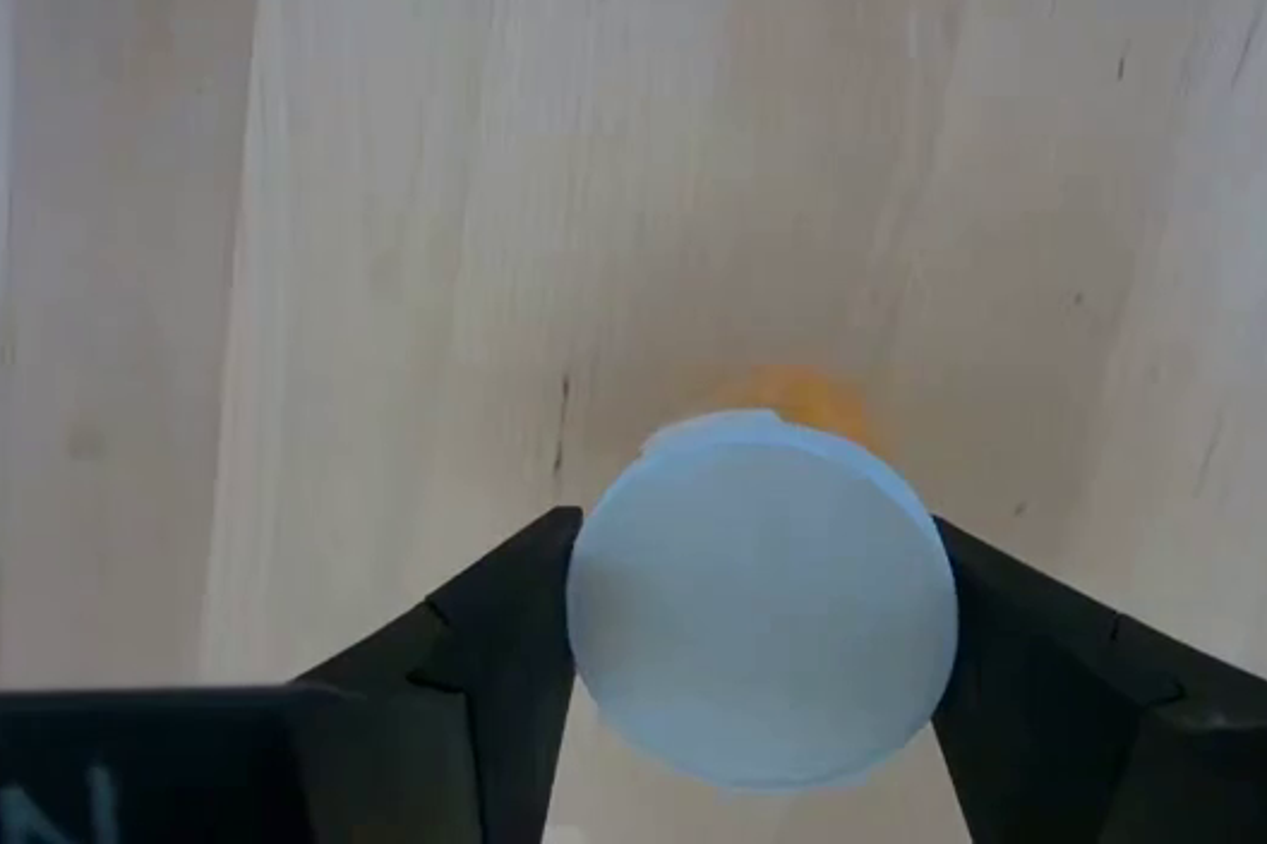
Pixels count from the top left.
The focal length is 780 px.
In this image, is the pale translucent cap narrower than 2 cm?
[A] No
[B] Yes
[A]
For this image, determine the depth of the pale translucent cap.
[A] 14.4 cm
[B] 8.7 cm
[B]
